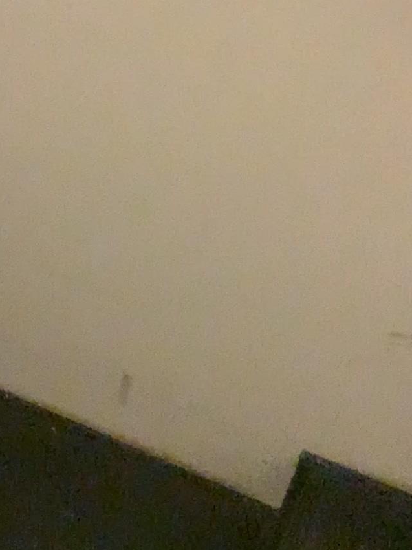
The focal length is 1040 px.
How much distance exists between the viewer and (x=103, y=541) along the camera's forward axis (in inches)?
60.2

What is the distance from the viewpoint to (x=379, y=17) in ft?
3.06

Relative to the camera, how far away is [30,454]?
1.61 m

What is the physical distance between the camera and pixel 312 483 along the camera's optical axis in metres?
1.45

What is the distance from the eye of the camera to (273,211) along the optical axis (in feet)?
3.80

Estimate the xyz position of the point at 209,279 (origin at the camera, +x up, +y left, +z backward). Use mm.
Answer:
(-6, -4, -1283)

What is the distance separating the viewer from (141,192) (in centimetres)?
122

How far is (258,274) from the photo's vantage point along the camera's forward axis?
1241mm

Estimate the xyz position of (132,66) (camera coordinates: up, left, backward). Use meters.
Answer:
(0.22, 0.08, -1.08)

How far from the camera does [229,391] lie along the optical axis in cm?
143

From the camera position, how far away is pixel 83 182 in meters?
1.24
